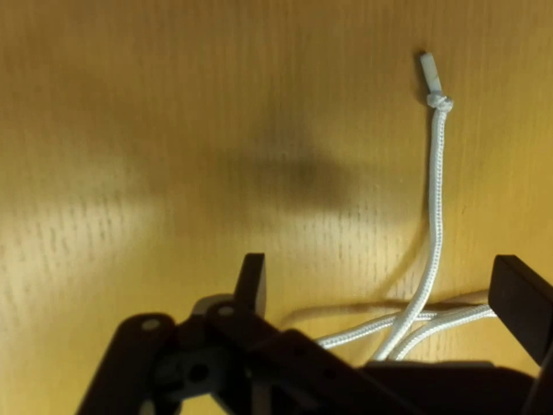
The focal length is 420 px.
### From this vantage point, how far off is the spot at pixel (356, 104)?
20.8 cm.

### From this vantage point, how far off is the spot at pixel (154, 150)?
19.1 cm.

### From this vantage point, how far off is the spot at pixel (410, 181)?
22.4 cm.

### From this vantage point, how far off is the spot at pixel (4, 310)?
19.2 cm.

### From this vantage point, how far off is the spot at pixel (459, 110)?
22.1 cm.

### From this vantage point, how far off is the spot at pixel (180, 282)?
20.7 cm.

